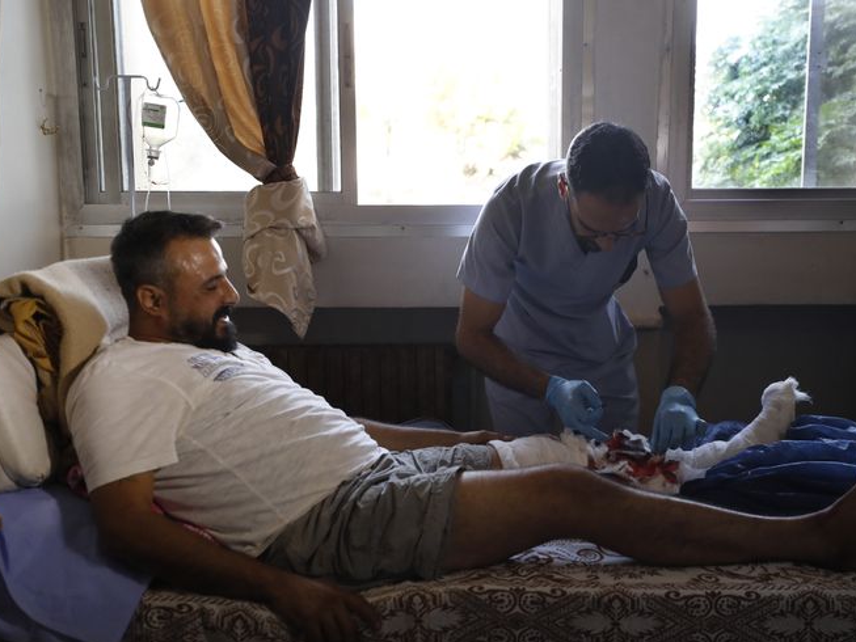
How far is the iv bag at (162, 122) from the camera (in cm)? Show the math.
Edges: (152, 89), (152, 165)
True size ≈ 21.6 cm
Apparent size = 165 - 89 = 76 px
Focal length ≈ 830 px
Depth = focal length * true size / apparent size = 830 * 21.6 / 76 = 235.9 cm
